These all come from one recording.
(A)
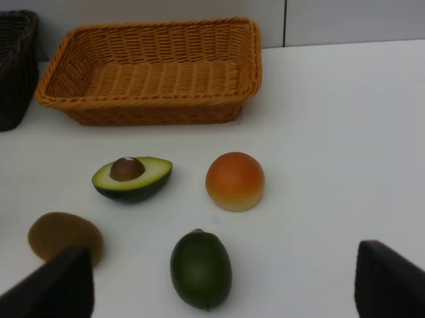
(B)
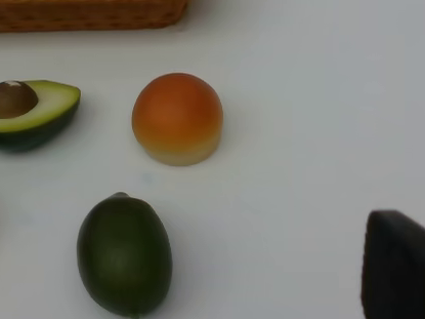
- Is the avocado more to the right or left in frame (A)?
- left
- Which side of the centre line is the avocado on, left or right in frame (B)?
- left
